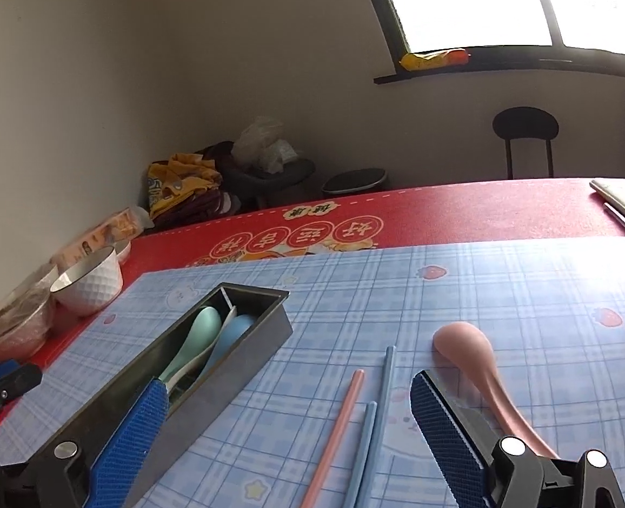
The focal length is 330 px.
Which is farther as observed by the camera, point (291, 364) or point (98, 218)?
point (98, 218)

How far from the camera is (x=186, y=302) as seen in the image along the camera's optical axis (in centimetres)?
41.1

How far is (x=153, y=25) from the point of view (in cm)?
107.7

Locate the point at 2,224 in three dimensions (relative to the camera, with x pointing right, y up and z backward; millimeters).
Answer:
(-783, 108, -577)

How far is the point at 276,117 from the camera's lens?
1256mm

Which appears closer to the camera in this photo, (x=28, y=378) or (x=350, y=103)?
(x=28, y=378)

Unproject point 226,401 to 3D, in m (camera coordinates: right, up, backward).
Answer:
(-0.066, -0.113, -0.234)

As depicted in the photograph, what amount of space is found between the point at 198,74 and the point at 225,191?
621mm

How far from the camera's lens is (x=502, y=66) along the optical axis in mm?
890

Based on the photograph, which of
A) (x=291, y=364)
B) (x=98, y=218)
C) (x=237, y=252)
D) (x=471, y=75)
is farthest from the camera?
(x=471, y=75)

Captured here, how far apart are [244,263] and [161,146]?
3.019 ft

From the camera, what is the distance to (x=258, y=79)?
3.935 feet

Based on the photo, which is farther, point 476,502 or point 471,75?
point 471,75

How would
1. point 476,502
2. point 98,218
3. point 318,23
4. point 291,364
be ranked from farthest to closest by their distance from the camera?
point 318,23
point 98,218
point 291,364
point 476,502

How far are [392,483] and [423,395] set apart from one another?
9.4 centimetres

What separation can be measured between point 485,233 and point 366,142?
3.061ft

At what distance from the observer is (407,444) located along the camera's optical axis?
0.556ft

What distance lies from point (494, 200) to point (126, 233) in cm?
86.0

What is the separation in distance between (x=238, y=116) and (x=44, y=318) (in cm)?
111.8

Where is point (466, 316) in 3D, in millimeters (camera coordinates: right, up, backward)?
(128, -48, -251)

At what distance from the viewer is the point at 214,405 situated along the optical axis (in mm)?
224

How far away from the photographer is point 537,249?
0.298 m

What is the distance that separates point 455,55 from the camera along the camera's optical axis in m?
0.924
